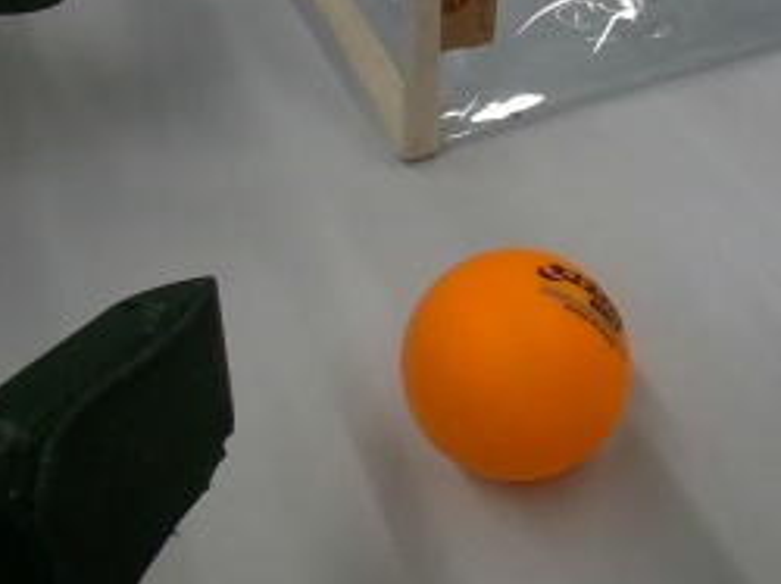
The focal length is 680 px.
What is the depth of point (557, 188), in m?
0.173
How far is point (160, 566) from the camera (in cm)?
11.7
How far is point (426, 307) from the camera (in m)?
0.114
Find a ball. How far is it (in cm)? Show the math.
Pixel: (513, 363)
Opposite edges: (435, 283), (598, 446)
Apparent size = sqrt((598 - 435)^2 + (446 - 283)^2) = 231 px
Actual size ≈ 3.8 cm
Distance = focal length * actual size / apparent size = 680 * 3.8 / 231 = 11.2 cm
